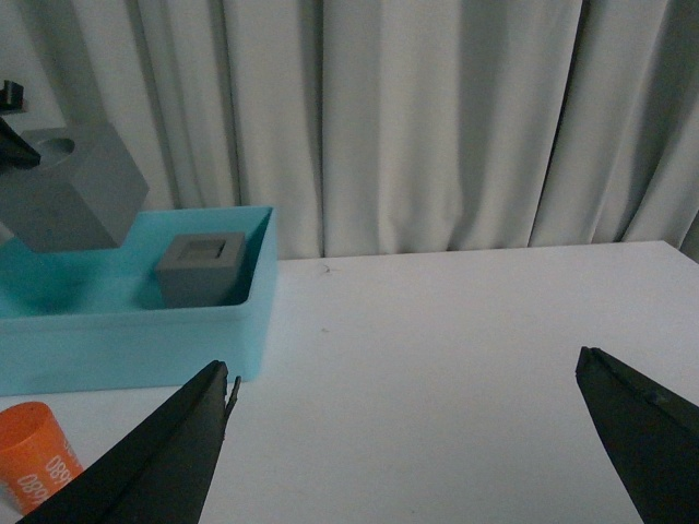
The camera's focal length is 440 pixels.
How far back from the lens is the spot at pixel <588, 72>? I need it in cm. Roughly 53.4 cm.
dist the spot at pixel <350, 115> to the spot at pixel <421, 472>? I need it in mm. Roughly 411 mm.
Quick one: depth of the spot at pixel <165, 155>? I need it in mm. Roughly 584 mm.
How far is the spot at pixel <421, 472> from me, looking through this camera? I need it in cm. Roughly 36.7 cm.
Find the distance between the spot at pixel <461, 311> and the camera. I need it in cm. Roughly 55.7 cm.
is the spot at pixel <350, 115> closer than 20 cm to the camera No.
